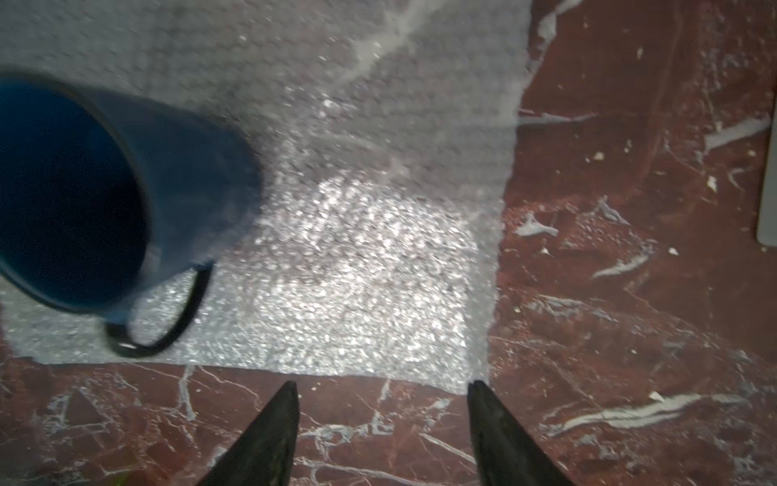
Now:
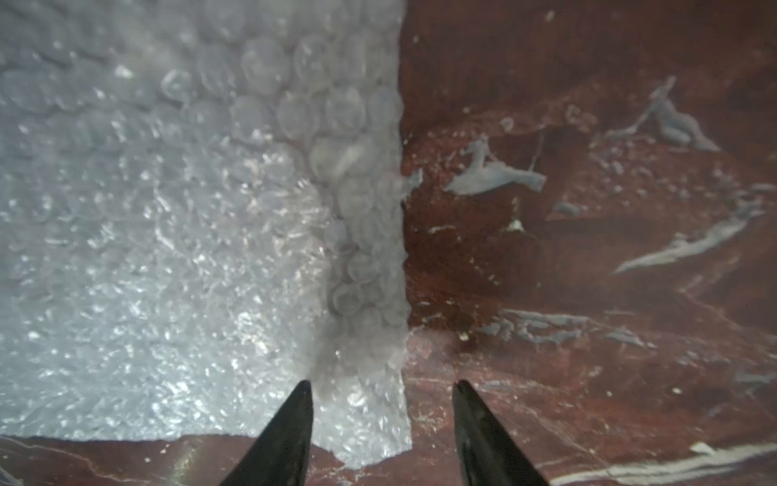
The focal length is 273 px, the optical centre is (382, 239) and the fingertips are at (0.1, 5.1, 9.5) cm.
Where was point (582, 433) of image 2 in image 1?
[583, 381]
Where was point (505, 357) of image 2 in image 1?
[539, 324]
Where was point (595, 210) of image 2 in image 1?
[580, 246]
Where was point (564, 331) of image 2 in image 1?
[569, 309]
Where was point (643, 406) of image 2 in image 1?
[616, 362]
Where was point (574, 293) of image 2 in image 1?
[573, 287]
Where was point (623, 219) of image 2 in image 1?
[593, 251]
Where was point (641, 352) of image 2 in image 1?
[610, 324]
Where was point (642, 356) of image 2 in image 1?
[611, 327]
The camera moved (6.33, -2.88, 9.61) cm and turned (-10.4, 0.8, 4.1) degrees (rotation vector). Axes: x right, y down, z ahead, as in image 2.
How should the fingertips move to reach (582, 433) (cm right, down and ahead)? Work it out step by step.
Same point in image 1: (583, 381)
Lens distortion: small
With the camera's turn undone = (583, 381) rotated by (10.4, -0.8, -4.1) degrees = (571, 309)
Parallax in y = 309 − 433 = -124 px
Pixels from centre = 309 − 239 = 70 px
Depth = (focal length × move down − pixels from centre × move ahead) / parallax = (273 × (-2.88) − 70 × 9.61) / (-124) = (-786.24 − 672.7) / (-124) = -1458.94 / (-124) = 11.8 cm
Right of the camera ≈ 8.7 cm
Down from the camera ≈ 7.8 cm
From the fingertips = (right, down, depth) − fingertips = (8.7, 7.8, 11.8) − (0.1, 5.1, 9.5) = (8.6, 2.7, 2.3) cm
Would the fingertips close on that exact spot? no
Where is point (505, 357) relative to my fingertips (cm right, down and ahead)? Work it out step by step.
Same point in image 1: (539, 324)
Lens distortion: small
With the camera's turn undone = (539, 324) rotated by (10.4, -0.8, -4.1) degrees = (532, 261)
Parallax in y = 261 − 357 = -96 px
Pixels from centre = 261 − 239 = 22 px
Depth = (focal length × move down − pixels from centre × move ahead) / parallax = (273 × (-2.88) − 22 × 9.61) / (-96) = (-786.24 − 211.42) / (-96) = -997.66 / (-96) = 10.4 cm
Right of the camera ≈ 4.7 cm
Down from the camera ≈ 4.2 cm
From the fingertips = (right, down, depth) − fingertips = (4.7, 4.2, 10.4) − (0.1, 5.1, 9.5) = (4.6, -0.9, 0.9) cm
Would the fingertips close on that exact spot? maybe
